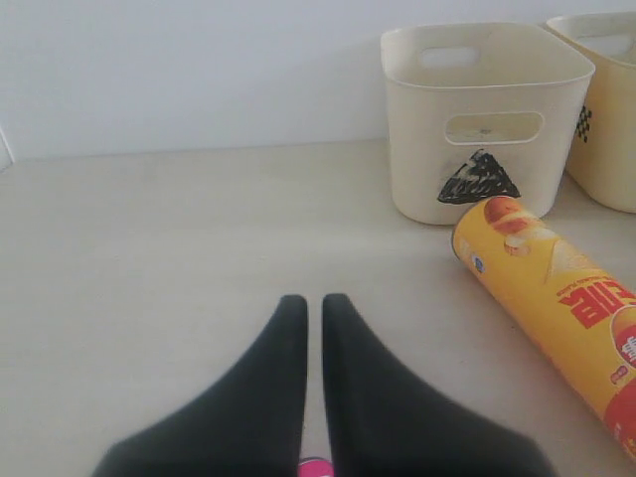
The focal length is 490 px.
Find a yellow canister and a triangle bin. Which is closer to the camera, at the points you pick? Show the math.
Yellow canister: pixel (556, 297), depth ≈ 30.7 cm
Triangle bin: pixel (487, 98), depth ≈ 39.7 cm
Compare the depths: 30.7 < 39.7
Closer: yellow canister
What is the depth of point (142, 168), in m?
0.666
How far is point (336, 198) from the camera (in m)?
0.558
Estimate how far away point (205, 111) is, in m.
0.666
